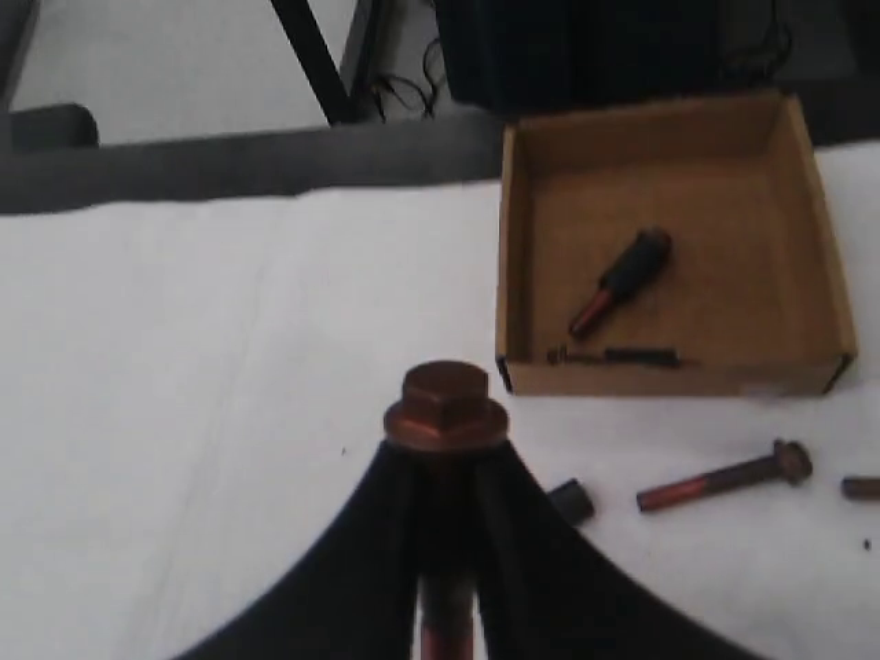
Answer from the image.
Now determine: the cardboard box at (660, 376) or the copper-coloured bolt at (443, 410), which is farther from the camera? The cardboard box.
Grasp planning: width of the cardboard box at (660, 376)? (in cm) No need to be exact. 15 cm.
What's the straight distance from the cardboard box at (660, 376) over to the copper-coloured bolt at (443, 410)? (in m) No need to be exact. 0.22 m.
